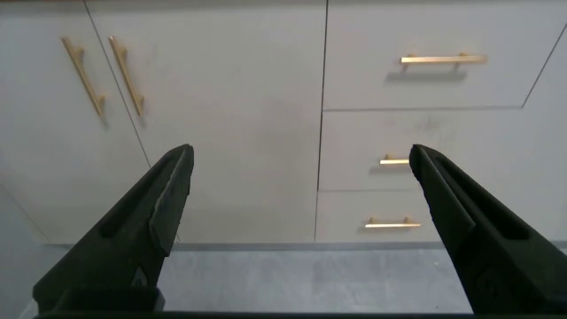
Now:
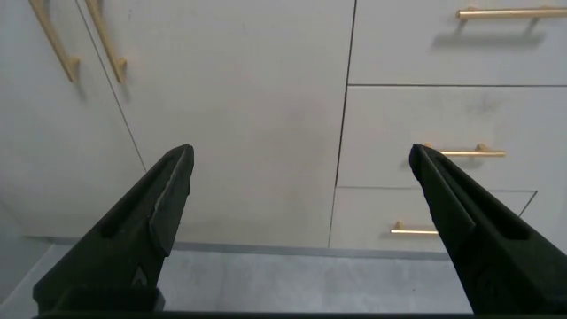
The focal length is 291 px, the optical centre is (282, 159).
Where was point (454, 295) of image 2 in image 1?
[423, 279]
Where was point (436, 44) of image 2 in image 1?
[388, 80]
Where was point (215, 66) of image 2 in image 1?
[217, 100]
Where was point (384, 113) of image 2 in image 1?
[352, 132]
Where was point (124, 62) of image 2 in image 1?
[142, 98]
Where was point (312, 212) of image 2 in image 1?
[299, 213]
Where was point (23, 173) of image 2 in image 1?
[48, 189]
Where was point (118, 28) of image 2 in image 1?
[138, 73]
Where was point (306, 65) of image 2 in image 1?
[289, 97]
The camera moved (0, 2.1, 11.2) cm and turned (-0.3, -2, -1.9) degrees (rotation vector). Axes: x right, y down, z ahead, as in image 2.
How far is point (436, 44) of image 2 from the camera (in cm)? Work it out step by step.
In image 1: (388, 80)
Lens distortion: small
With the camera's turn undone = (388, 80) rotated by (0.3, 2, 1.9) degrees = (402, 81)
Disparity in y = 81 − 44 = 37 px
Pixels from centre = 81 − 159 = -78 px
Depth = (focal length × move down − pixels from centre × move ahead) / disparity = (291 × 2.1 − (-78) × 11.2) / 37 = (611.1 − (-873.6)) / 37 = 1484.7 / 37 = 40.1 cm
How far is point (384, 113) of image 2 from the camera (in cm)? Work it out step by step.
In image 1: (352, 132)
Lens distortion: small
With the camera's turn undone = (352, 132) rotated by (0.3, 2, 1.9) degrees = (364, 133)
Disparity in x = 364 − 384 = -20 px
Pixels from centre = 364 − 282 = 82 px
Depth = (focal length × move right − pixels from centre × move ahead) / disparity = (291 × 0 − 82 × 11.2) / (-20) = (0 − 918.4) / (-20) = -918.4 / (-20) = 45.9 cm
